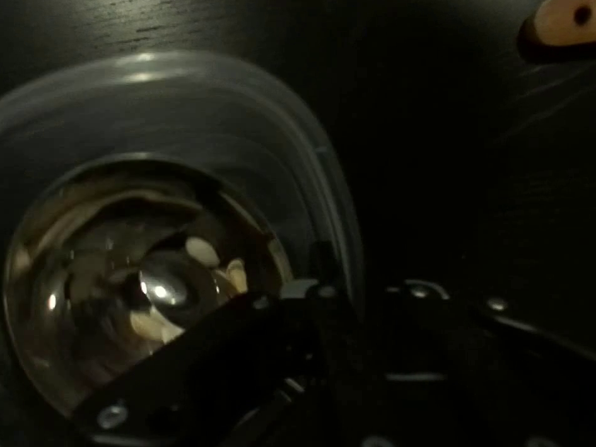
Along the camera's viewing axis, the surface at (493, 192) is 24 cm out.
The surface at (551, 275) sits 24 cm from the camera.
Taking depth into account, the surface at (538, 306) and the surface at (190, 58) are 22 cm apart.
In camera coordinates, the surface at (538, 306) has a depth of 24 cm.
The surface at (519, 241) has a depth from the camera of 24 cm.
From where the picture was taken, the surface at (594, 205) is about 23 cm away.
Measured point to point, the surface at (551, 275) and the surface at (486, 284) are 3 cm apart.
